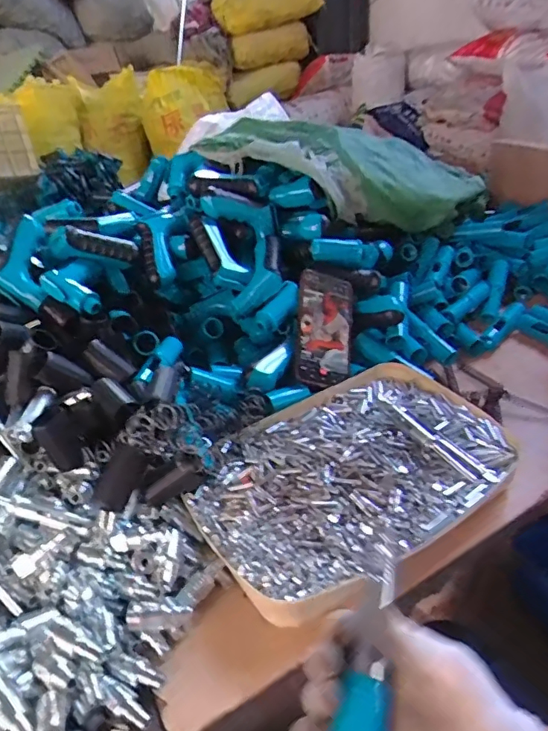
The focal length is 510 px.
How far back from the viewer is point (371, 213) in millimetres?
879

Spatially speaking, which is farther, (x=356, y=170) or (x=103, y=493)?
(x=356, y=170)

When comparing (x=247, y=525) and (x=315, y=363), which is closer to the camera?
(x=247, y=525)

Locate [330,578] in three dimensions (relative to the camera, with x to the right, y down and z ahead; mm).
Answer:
(50, 185, 443)

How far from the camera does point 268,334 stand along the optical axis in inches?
27.90

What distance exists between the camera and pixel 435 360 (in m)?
0.77

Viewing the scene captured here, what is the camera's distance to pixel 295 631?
44.4cm

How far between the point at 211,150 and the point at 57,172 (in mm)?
2001

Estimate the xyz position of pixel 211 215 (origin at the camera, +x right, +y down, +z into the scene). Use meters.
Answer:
(-0.095, -0.226, 0.768)

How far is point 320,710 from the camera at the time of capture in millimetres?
311

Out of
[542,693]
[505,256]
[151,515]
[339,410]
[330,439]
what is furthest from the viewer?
[505,256]

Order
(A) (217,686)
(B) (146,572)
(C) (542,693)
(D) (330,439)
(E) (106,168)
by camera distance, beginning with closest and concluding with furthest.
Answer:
(A) (217,686) → (B) (146,572) → (D) (330,439) → (C) (542,693) → (E) (106,168)

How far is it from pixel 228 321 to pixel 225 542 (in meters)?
0.37

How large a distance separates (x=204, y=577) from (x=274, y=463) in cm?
12.8

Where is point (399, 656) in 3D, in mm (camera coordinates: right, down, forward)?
(80, 186, 324)

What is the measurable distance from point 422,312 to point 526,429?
0.23 m

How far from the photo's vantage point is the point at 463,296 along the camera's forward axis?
901mm

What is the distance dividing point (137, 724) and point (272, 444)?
282 millimetres

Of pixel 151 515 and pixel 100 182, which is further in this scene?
pixel 100 182

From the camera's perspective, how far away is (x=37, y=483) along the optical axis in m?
0.54

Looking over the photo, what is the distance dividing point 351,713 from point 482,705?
0.08 metres

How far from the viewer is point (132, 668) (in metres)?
0.42

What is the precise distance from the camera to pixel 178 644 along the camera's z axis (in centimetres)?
44.8
